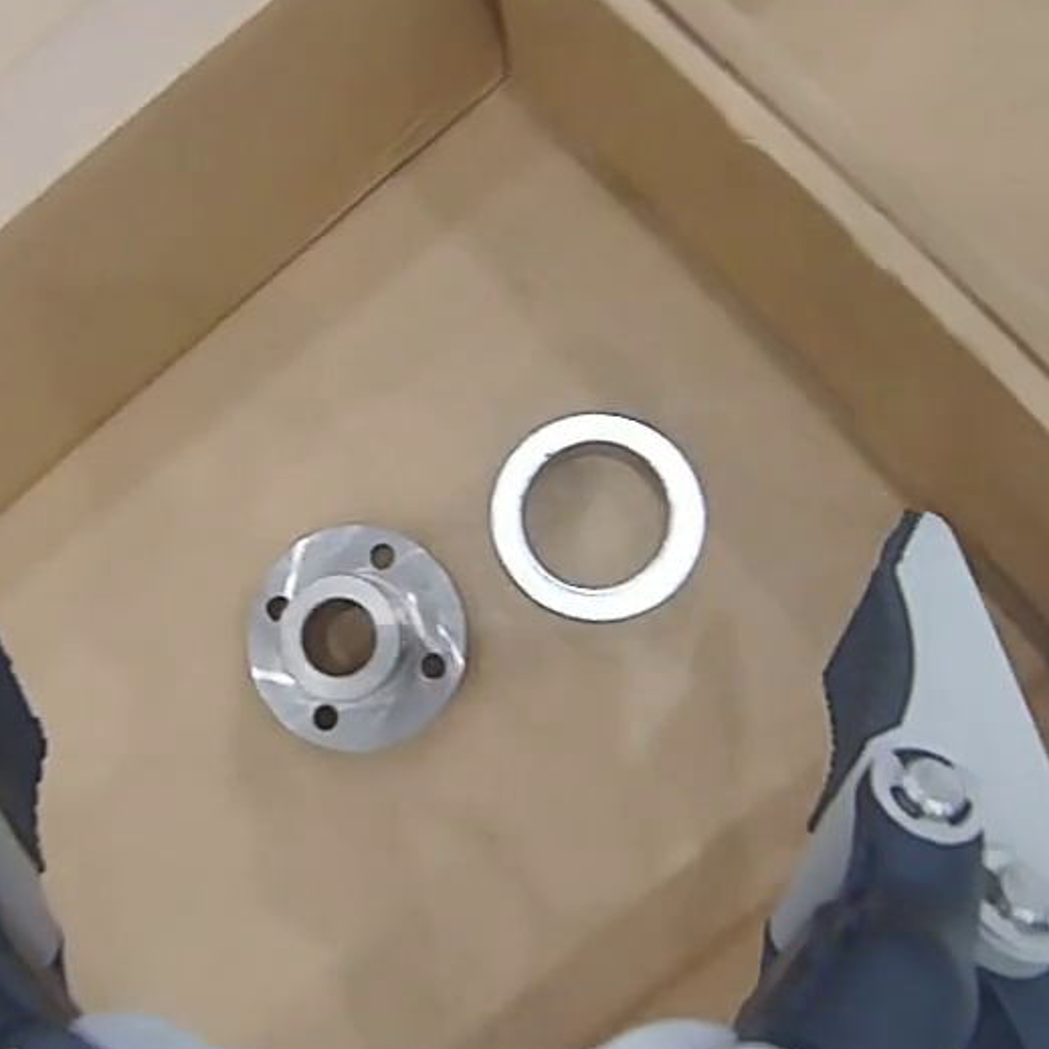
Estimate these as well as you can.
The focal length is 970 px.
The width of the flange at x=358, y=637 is 0.055 metres.
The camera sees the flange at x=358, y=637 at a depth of 0.237 metres.
